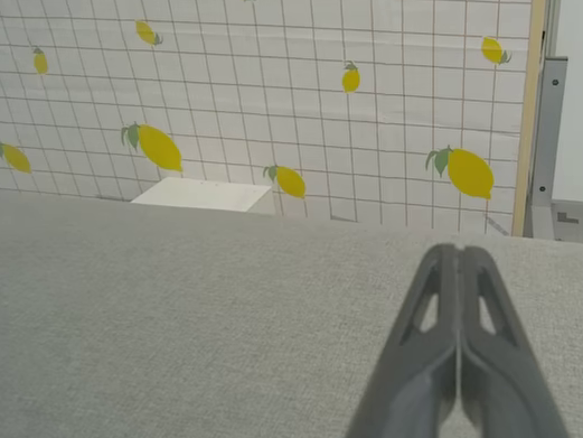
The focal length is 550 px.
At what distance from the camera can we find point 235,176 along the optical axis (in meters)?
1.11

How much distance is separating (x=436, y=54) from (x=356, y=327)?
2.046 feet

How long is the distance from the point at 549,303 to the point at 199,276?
246 millimetres

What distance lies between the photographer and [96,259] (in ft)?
1.52

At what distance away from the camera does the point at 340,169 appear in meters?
1.01

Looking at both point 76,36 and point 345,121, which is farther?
point 76,36

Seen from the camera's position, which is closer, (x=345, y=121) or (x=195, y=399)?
(x=195, y=399)

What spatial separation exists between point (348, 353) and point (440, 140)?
65.4 cm

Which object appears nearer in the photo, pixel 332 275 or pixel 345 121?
pixel 332 275

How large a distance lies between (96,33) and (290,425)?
95.5 centimetres

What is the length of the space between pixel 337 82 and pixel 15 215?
1.764ft

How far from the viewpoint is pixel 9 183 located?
4.351ft

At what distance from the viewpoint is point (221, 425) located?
0.29m

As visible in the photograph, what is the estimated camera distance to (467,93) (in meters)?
0.85

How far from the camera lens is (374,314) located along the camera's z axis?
0.36 metres

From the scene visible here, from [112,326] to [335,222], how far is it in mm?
192

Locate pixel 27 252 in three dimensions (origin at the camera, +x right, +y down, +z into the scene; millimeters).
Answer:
(-195, 25, 483)

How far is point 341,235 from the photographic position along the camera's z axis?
0.47 meters

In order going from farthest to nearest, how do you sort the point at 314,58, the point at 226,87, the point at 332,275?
the point at 226,87 > the point at 314,58 > the point at 332,275

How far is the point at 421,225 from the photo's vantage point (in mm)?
997

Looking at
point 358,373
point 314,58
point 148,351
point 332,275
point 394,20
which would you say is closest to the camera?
point 358,373

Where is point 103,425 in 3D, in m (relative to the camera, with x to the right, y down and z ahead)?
(-0.090, 0.102, 0.307)

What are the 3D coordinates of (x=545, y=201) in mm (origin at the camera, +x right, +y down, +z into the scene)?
(498, -35, 1026)
